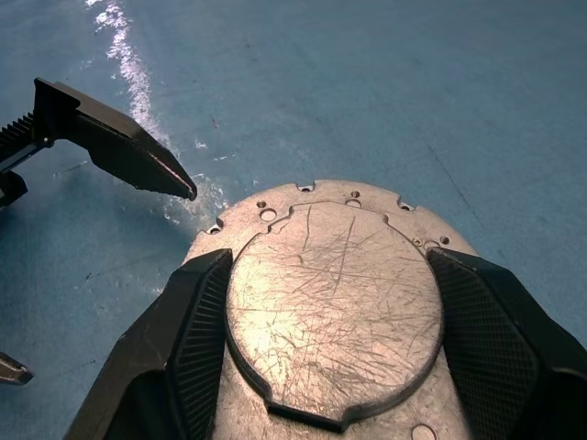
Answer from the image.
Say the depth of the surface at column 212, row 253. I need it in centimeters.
~10 centimetres
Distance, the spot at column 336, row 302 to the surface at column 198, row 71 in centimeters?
~22 centimetres
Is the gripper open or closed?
Open, with its jaws apart
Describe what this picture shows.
A scratched round metal part with black ridged pieces on either side is seen above a worn blue surface, with dark pointed tips at the left.
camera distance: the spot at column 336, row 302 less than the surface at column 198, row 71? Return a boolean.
true
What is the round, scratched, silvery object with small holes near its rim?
It is a round metal plate with a raised disc in its middle.
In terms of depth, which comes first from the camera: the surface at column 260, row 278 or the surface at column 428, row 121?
the surface at column 260, row 278
